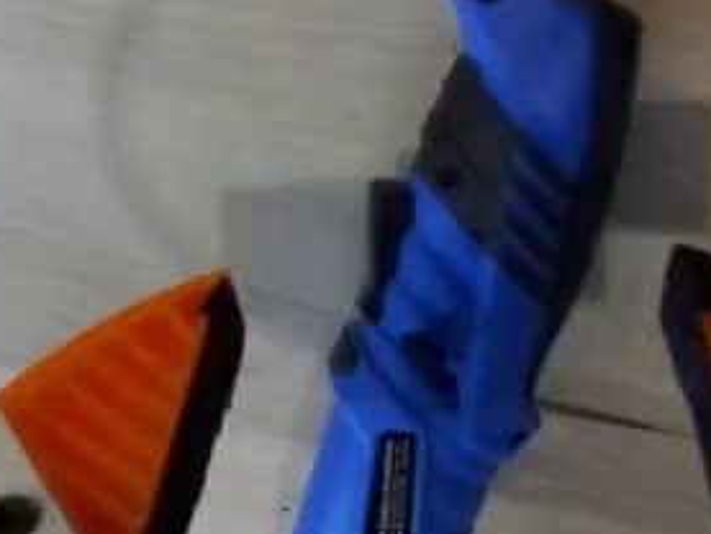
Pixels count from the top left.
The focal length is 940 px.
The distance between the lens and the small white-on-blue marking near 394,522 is 24.0cm.
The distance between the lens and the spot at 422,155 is 22.5cm.
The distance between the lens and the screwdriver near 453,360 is 22.8cm.
